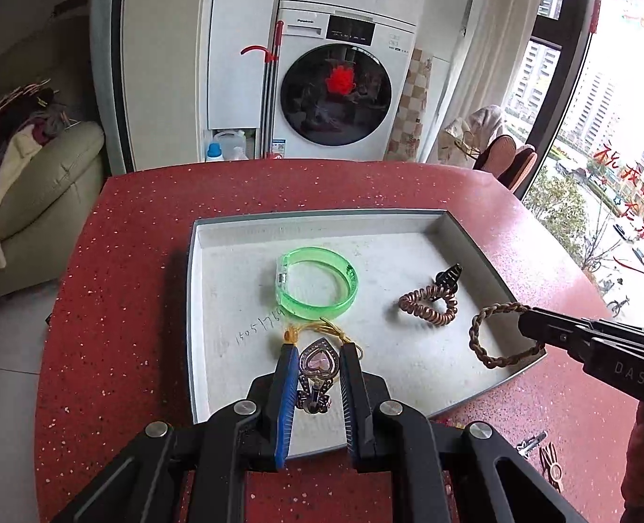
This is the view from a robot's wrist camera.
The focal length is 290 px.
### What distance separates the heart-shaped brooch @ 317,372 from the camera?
4.6 inches

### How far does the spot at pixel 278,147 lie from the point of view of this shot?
49.5 inches

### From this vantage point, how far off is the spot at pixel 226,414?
2.7 inches

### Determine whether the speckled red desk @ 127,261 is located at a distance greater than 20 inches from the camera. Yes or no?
no

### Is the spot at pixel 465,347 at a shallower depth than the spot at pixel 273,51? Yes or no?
yes

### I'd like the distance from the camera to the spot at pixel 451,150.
41.0 inches

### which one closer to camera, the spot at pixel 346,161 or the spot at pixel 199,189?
the spot at pixel 199,189

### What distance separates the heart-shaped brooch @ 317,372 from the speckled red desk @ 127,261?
9.7 inches

